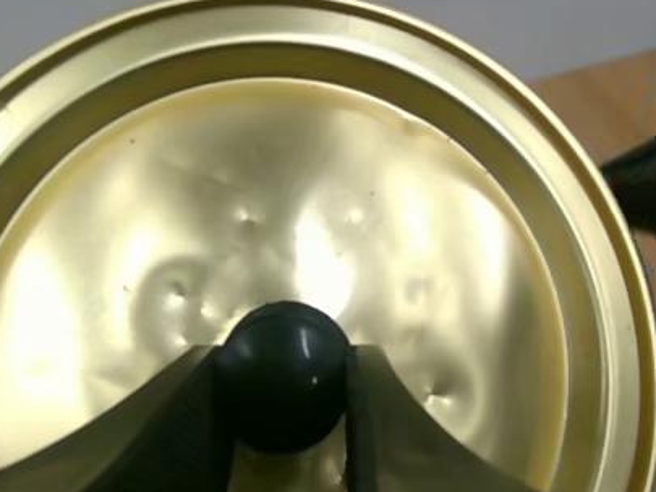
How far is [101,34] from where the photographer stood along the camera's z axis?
0.489 ft

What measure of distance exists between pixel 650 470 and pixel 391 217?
81 mm

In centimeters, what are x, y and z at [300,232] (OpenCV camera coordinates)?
(-0.7, -0.3, 15.3)

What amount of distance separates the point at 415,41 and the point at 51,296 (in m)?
0.11

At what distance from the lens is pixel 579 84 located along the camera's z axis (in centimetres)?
55.6

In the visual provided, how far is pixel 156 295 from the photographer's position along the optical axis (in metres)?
0.15

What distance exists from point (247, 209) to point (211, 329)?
30mm

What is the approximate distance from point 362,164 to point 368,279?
0.03 m

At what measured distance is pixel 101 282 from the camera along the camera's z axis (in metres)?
0.15

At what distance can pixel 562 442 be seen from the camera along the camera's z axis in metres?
0.15

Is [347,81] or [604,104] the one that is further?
[604,104]

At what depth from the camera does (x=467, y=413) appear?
0.15 meters

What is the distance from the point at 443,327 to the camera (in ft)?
0.49

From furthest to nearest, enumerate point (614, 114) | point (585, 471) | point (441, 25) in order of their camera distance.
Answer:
point (614, 114)
point (441, 25)
point (585, 471)

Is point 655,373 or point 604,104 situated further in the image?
point 604,104

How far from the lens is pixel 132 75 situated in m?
0.15

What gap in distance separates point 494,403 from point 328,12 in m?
0.10

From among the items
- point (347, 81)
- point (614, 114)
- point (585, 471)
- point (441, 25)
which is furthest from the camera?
point (614, 114)

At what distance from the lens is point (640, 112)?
0.54 meters

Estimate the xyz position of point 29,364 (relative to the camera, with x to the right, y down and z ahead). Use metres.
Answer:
(-0.065, 0.026, 0.142)

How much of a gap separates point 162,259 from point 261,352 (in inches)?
1.70

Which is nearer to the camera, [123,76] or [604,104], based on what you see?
[123,76]

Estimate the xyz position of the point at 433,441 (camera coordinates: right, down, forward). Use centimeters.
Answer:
(1.4, 2.5, 8.2)
